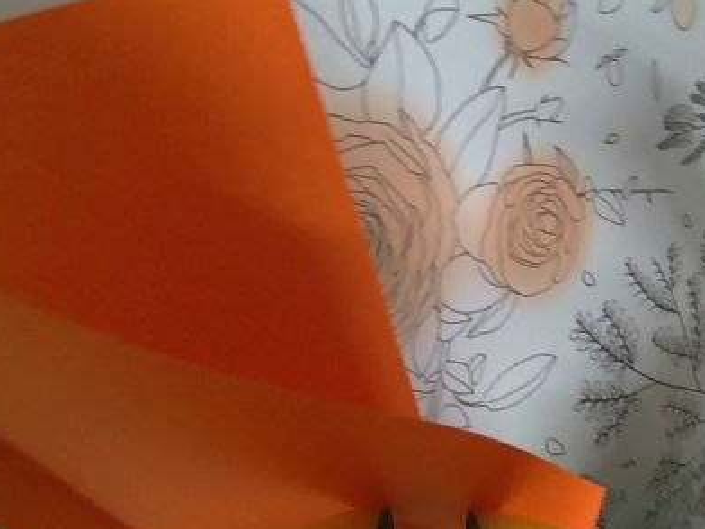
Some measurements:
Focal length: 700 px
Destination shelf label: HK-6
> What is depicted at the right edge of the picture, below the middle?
It is a dark, feathery sprig of foliage.
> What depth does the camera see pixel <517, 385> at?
5.4in
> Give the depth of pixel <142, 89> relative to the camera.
3.7in
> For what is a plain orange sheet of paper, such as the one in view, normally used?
Crafts, drawing or writing
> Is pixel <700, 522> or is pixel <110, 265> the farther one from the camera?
pixel <700, 522>
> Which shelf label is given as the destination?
The destination shelf label is HK-6.
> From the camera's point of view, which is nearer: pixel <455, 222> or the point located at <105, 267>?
the point located at <105, 267>
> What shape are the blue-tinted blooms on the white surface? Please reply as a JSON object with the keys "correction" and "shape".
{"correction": "The blooms are tinted peach, not blue.", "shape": "rounded"}
